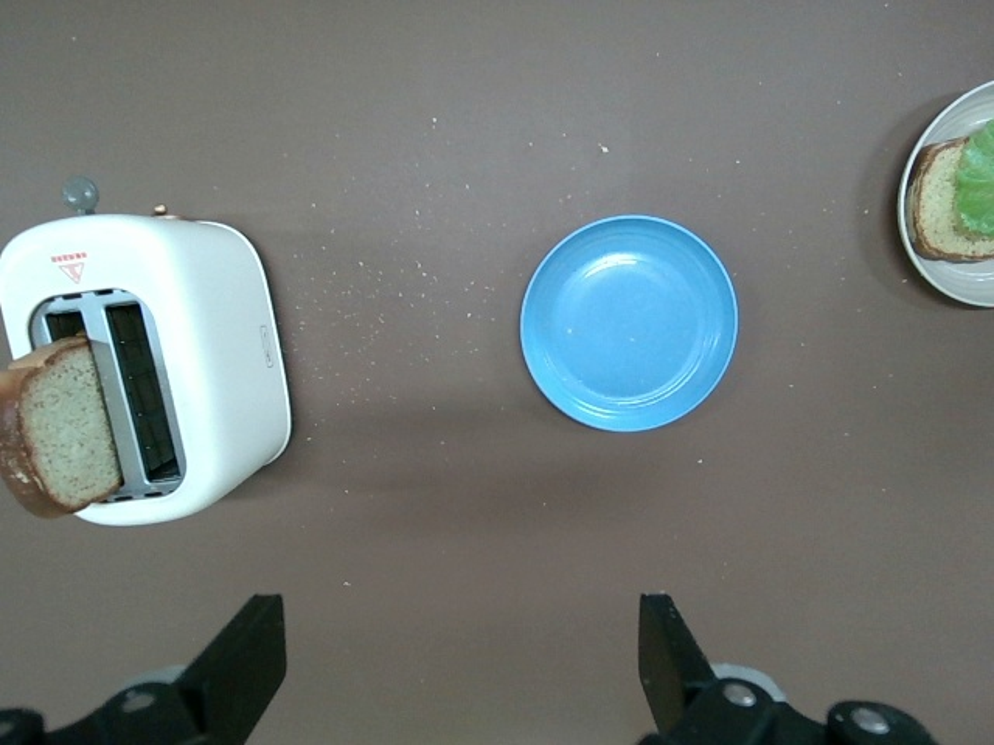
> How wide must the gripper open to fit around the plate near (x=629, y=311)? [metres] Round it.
0.20 m.
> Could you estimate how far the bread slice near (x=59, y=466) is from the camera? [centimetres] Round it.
37 cm.
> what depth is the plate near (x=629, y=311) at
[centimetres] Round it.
56 cm.
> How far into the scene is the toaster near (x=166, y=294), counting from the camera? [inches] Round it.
16 in.
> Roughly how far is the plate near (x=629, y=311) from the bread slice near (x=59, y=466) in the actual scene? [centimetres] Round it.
45 cm.
